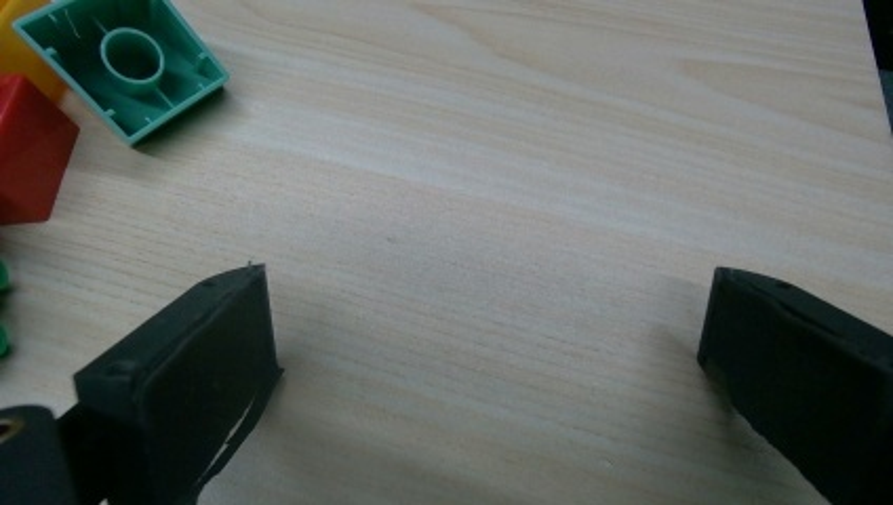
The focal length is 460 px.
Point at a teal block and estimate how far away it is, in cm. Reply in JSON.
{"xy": [123, 47], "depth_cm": 11.5}
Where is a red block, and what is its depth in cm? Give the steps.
Location: (38, 131)
Opposite edges: (40, 91), (40, 219)
Size in pixels = 219 - 91 = 128 px
Actual size ≈ 3.3 cm
Depth = focal length * actual size / size in pixels = 460 * 3.3 / 128 = 11.9 cm
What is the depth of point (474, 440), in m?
0.09
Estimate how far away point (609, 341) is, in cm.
10.0
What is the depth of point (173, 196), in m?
0.12
